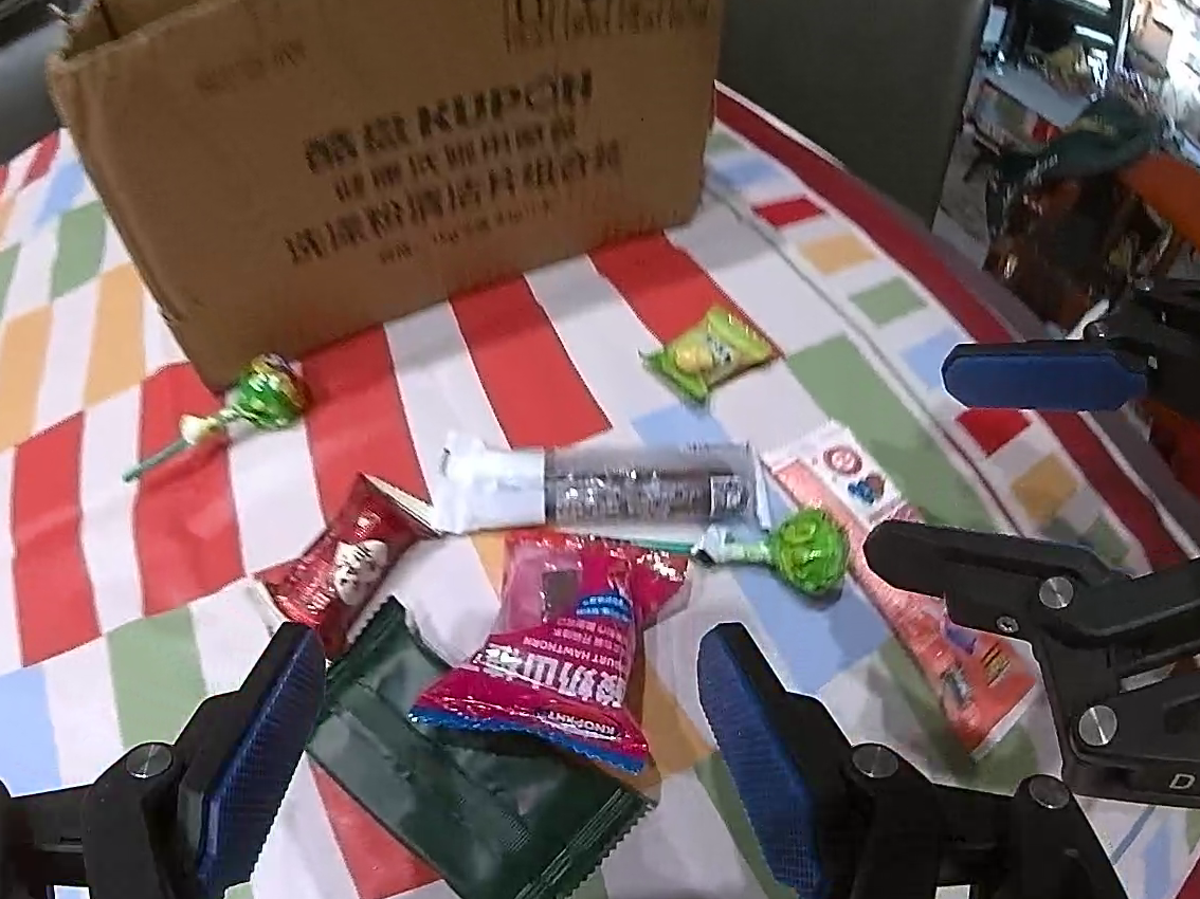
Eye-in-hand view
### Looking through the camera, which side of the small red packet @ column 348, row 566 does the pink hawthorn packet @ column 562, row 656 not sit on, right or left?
left

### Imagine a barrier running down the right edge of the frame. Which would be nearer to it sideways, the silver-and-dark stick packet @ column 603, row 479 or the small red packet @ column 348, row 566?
the silver-and-dark stick packet

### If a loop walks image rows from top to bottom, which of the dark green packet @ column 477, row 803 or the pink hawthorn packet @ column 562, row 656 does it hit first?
the pink hawthorn packet

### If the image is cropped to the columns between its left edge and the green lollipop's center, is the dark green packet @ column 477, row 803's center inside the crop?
yes

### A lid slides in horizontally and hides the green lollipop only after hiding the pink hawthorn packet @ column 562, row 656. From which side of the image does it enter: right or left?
left

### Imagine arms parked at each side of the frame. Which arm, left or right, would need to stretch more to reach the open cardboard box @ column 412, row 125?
right

